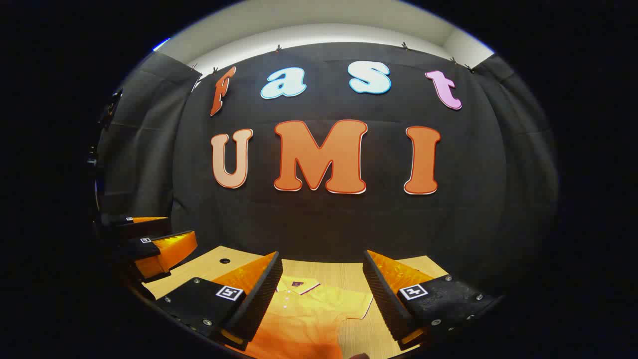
Need the farther of the spot at pixel [250, 187] and the spot at pixel [377, 129] from the camera.
A: the spot at pixel [250, 187]
B: the spot at pixel [377, 129]
A: the spot at pixel [250, 187]
Camera-to-spot at pixel [404, 237] range?
A: 58 centimetres
B: 23 centimetres
C: 36 centimetres
D: 14 centimetres
A: 58 centimetres
From this vantage point, how far off is the spot at pixel [395, 196]?
A: 56 centimetres
B: 87 centimetres
A: 56 centimetres
Find the depth of the spot at pixel [348, 67].
A: 51 centimetres
B: 8 centimetres
C: 28 centimetres
D: 15 centimetres
A: 51 centimetres
Report the depth value at the spot at pixel [416, 182].
A: 98 centimetres
B: 53 centimetres
B: 53 centimetres
